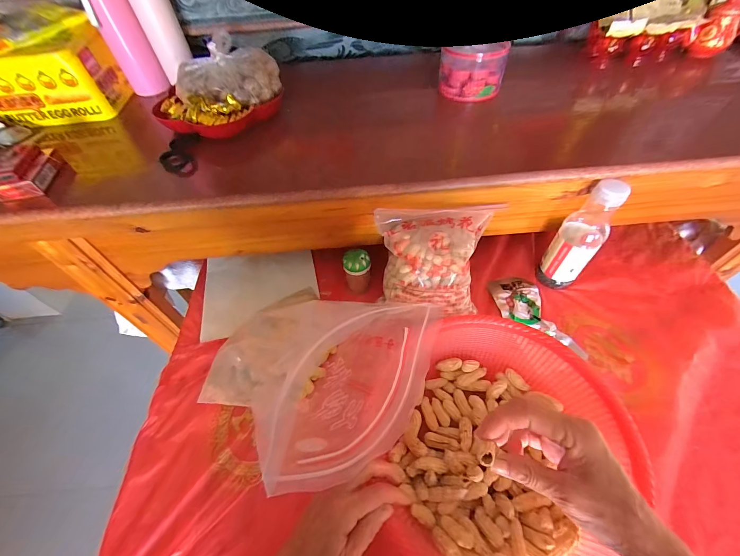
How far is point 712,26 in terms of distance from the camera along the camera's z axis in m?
0.607

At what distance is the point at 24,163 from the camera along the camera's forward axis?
1.404 ft

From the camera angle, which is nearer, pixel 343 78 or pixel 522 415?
pixel 522 415

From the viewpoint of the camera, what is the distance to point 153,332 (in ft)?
2.227

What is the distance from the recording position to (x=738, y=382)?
0.454 metres

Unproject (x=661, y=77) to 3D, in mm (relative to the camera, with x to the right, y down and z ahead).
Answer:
(606, -416, 654)

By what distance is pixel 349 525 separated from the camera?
0.275 metres

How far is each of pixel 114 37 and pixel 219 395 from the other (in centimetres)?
63.5

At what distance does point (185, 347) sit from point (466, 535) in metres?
0.472

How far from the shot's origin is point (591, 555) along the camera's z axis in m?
0.306

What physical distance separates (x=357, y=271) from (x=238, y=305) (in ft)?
0.721

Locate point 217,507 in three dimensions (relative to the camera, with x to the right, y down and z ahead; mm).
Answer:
(-190, 284, 391)

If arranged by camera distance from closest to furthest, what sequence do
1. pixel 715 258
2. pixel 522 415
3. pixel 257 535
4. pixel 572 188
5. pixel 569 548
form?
pixel 522 415, pixel 569 548, pixel 257 535, pixel 572 188, pixel 715 258

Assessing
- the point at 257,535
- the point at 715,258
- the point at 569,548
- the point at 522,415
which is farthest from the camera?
the point at 715,258

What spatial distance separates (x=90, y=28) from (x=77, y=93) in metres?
0.112

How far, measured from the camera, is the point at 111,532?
38.2 centimetres

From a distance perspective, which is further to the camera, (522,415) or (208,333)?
(208,333)

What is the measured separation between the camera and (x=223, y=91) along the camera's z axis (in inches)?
19.95

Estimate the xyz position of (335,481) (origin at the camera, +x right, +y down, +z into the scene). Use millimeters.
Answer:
(-29, 168, 259)

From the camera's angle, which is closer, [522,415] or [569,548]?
[522,415]

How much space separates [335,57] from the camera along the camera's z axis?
0.762 metres

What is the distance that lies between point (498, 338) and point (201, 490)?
17.06 inches

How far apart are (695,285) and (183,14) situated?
1073 millimetres
